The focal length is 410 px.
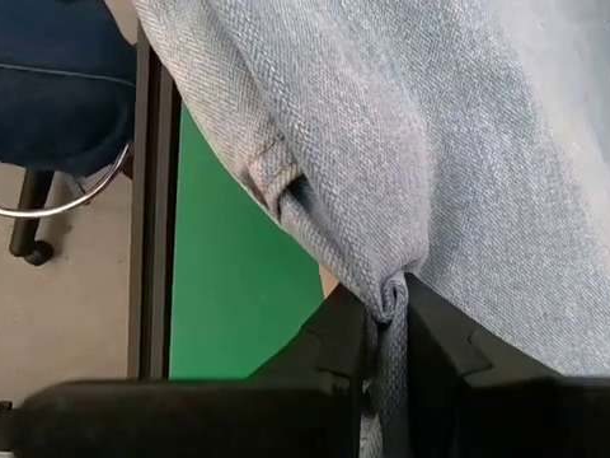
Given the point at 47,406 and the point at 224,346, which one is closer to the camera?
the point at 47,406

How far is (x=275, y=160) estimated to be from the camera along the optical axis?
0.098m

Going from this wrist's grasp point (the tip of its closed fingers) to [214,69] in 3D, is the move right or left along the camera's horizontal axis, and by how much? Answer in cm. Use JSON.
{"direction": "left", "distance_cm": 4.1}

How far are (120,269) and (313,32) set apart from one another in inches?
44.58

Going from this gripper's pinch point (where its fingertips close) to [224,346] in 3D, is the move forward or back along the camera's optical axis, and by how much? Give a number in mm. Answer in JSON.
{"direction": "forward", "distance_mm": 128}

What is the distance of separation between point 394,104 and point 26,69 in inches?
15.95

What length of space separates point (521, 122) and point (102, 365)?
49.34 inches

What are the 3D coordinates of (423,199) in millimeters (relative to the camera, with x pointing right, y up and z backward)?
(32, 8, -110)

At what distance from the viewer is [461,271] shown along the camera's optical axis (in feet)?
0.408

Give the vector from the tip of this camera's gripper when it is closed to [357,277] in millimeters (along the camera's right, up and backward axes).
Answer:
(-8, 8, 19)

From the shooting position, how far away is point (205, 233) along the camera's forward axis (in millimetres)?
229

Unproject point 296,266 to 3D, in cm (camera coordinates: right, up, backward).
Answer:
(-0.4, -2.1, -22.7)

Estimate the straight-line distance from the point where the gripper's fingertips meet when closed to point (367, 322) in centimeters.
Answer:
2.2

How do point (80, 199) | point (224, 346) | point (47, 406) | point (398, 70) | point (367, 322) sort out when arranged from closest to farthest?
point (47, 406) < point (367, 322) < point (398, 70) < point (224, 346) < point (80, 199)

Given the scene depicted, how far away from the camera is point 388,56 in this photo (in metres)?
0.118

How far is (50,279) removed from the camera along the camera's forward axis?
44.20 inches

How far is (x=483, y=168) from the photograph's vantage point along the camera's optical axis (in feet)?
0.406

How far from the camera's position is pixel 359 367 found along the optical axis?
2.71 inches

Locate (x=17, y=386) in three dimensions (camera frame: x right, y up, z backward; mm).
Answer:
(-769, -422, -1161)

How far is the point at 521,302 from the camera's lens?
5.02 inches

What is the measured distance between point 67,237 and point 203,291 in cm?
103.1

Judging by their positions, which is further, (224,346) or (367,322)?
(224,346)

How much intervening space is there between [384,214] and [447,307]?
2.6 cm

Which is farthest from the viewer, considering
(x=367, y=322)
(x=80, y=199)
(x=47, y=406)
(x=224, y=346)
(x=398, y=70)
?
(x=80, y=199)

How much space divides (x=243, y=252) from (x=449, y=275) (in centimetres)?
13.1

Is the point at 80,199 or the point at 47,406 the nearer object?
the point at 47,406

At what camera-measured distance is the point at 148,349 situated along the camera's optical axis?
0.774 feet
